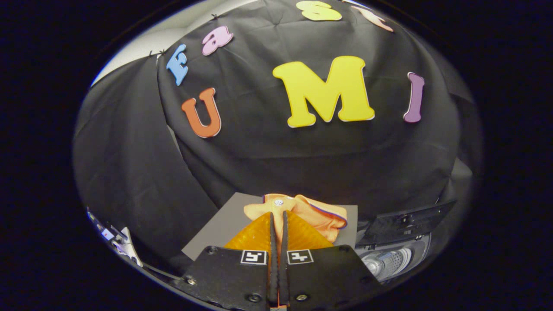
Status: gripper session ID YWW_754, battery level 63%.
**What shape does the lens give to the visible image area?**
A rounded, fisheye shape with dark corners.

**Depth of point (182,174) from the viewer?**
In this image, the depth of point (182,174) is roughly 79.1 cm.

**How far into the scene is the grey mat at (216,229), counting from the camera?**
The photo places the grey mat at (216,229) at a depth of 29.5 cm.

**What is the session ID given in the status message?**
YWW_754

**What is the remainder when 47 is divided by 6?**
The remainder is 5.

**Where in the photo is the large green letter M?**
The large M is yellow, not green.

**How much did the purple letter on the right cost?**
The price of the purple letter cannot be determined from the photo.

